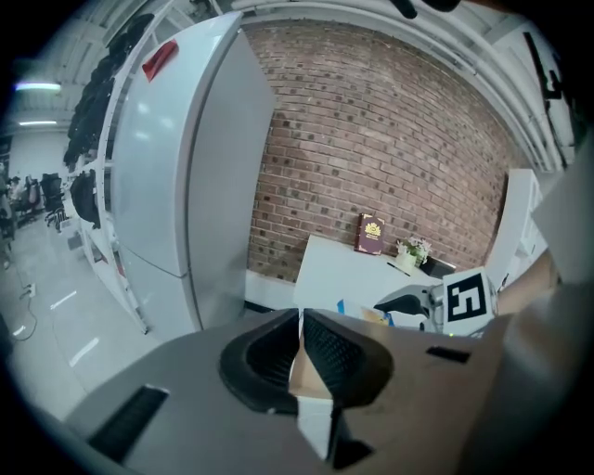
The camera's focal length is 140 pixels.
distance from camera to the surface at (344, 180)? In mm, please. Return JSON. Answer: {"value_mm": 755}
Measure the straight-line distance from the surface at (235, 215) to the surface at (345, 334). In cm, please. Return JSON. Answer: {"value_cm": 65.6}
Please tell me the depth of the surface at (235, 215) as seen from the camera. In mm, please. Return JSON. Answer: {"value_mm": 614}
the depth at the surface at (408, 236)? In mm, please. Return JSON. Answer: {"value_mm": 794}
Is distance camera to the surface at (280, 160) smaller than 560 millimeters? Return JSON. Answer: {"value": false}
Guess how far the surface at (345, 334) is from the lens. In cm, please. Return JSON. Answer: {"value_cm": 6.4}
